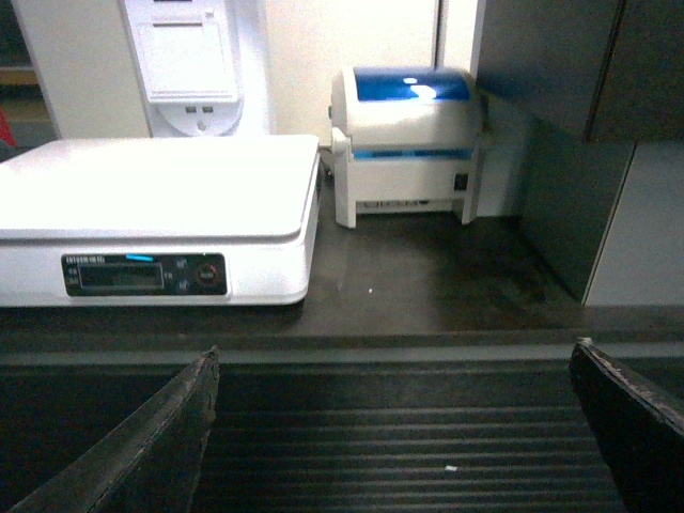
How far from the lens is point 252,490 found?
43.7 cm

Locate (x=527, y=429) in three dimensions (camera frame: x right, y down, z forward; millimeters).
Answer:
(174, 159, 416)

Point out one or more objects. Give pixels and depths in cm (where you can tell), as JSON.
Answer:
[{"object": "white scale", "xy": [159, 186]}, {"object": "grey cabinet", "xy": [578, 127], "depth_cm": 26.3}, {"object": "white-and-blue printer", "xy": [406, 139], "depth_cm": 47.7}]

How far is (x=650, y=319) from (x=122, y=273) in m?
0.446

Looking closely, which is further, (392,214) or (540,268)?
(392,214)

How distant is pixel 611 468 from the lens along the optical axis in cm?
8.6

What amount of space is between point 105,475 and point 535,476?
483 mm

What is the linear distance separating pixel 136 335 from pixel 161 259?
69mm

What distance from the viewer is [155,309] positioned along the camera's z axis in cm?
38.2

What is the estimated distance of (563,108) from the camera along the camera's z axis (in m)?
0.283

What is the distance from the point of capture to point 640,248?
35.5cm

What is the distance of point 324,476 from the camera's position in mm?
430

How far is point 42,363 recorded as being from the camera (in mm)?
359

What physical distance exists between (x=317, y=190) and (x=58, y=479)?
45.6cm

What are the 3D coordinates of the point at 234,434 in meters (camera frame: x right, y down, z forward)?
(-0.106, 0.158, 0.401)

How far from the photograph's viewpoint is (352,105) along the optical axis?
1.536ft

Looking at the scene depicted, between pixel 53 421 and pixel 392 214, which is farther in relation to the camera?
pixel 392 214
